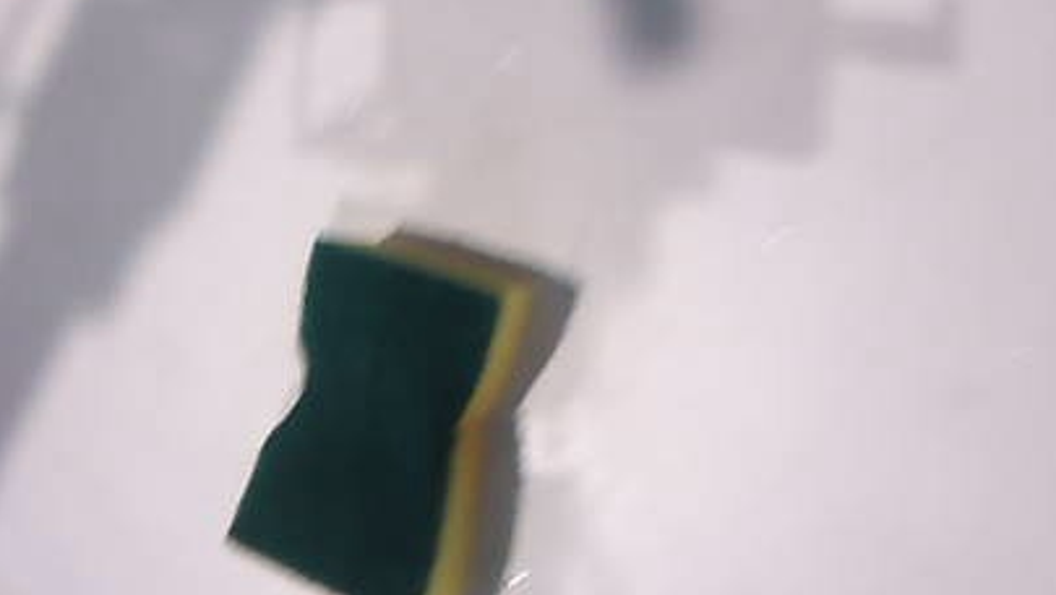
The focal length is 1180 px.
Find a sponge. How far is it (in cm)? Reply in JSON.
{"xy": [392, 431], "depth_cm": 35.0}
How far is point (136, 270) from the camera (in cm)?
45.2
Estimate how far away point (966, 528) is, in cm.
30.9
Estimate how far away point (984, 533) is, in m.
0.307
